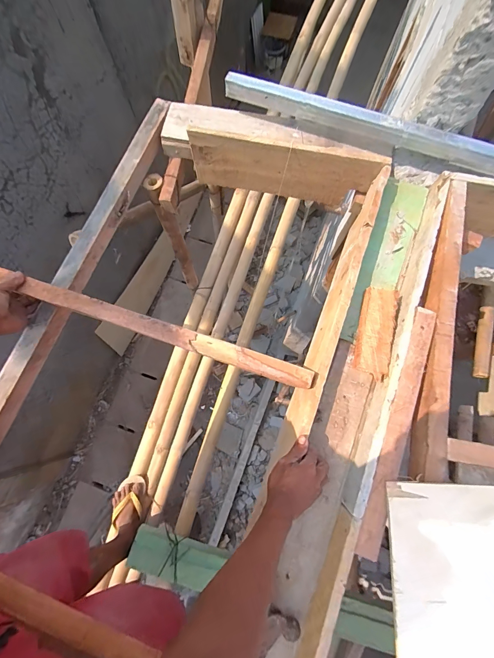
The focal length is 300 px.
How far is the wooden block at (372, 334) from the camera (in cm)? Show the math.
Endpoints: (390, 289), (376, 381)
Physical size ≈ 18.9 cm
Size in the image = sqrt((390 - 376)^2 + (381 - 289)^2) = 93 px
Depth = focal length * physical size / size in the image = 300 * 18.9 / 93 = 61.0 cm
